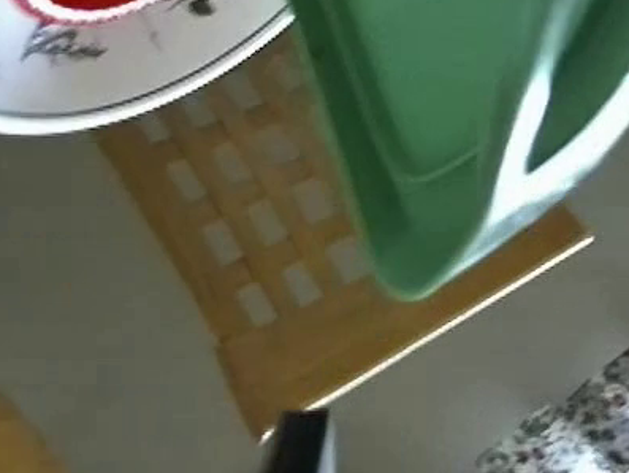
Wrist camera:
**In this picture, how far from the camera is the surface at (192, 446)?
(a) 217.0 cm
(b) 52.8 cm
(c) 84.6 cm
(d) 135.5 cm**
(d) 135.5 cm

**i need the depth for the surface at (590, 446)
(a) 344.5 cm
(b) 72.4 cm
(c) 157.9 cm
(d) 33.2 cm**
(c) 157.9 cm

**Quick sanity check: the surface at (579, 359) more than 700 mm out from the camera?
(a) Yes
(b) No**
(a) Yes

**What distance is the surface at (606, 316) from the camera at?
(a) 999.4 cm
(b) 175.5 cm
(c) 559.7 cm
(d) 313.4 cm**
(b) 175.5 cm

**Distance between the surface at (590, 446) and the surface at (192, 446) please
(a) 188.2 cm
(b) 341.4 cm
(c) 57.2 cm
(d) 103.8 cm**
(c) 57.2 cm

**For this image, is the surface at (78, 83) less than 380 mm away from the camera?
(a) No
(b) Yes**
(a) No

